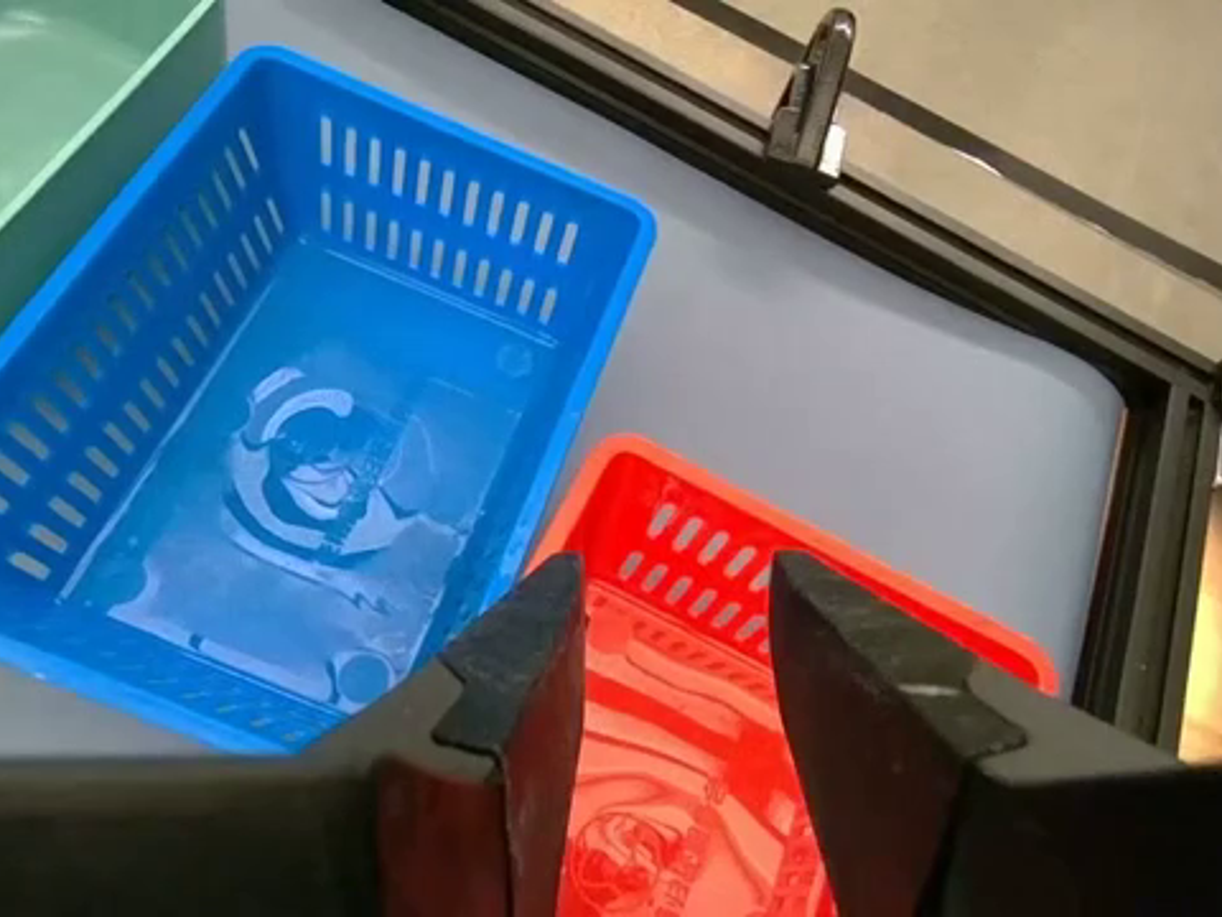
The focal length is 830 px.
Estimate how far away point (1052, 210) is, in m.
1.619
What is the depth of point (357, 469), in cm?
22.5
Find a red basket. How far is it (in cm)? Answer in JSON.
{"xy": [688, 831], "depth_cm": 20.6}
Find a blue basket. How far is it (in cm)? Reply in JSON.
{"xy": [202, 513], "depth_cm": 21.2}
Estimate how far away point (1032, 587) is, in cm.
25.7
